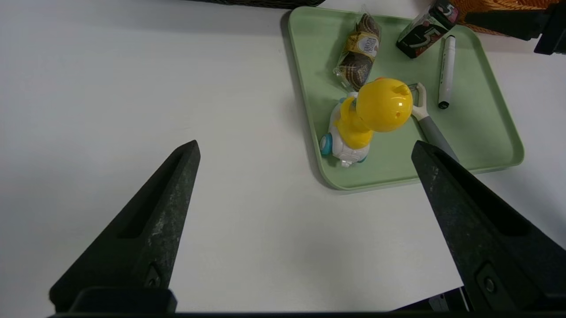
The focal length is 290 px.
Operator: Report the depth value at the point at column 21, row 121.
a: 264 millimetres
b: 120 millimetres
c: 178 millimetres
Robot: a
Operator: Which object lies further away from the lens, the point at column 114, row 181 or the point at column 542, row 93?
a: the point at column 542, row 93
b: the point at column 114, row 181
Robot: a
Operator: Which is further into the scene, the point at column 533, row 294 or the point at column 514, row 45?
a: the point at column 514, row 45
b: the point at column 533, row 294
Robot: a
Operator: depth from camera for the point at column 265, row 300
a: 285 millimetres
b: 153 millimetres
Robot: a
